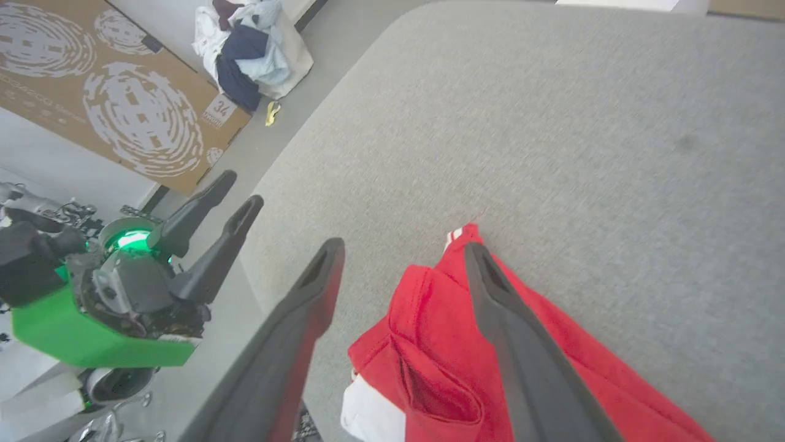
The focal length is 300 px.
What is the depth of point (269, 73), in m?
1.420
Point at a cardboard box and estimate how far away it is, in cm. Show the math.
Location: (105, 104)
Edge pixels: (82, 146), (140, 28)
Apparent span = sqrt((140 - 82)^2 + (146 - 28)^2) = 131 px
Real span: about 62.2 cm
Depth = focal length * real span / apparent span = 300 * 62.2 / 131 = 142.4 cm
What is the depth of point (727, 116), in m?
0.195
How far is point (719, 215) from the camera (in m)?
0.174
